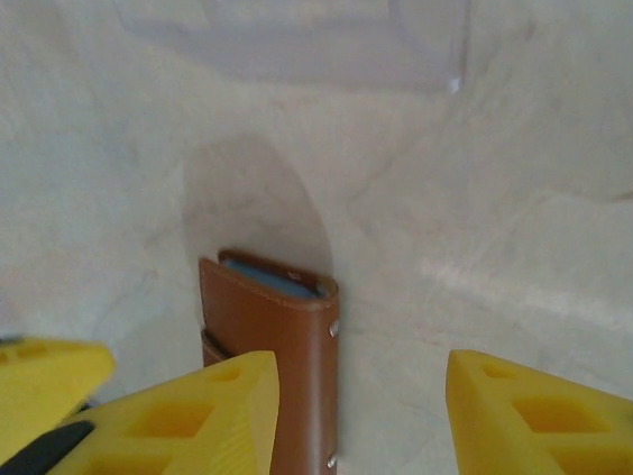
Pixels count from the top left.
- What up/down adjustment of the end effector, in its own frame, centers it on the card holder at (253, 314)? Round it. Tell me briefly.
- Move the gripper 5 centimetres down.
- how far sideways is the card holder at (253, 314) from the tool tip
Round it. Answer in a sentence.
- The TCP must translate sideways to align with the card holder at (253, 314), by 5 centimetres left.
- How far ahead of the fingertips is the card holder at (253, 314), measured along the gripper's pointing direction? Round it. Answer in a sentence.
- Counting only the direction the gripper points, the card holder at (253, 314) is ahead of the jaw tips by 8 centimetres.
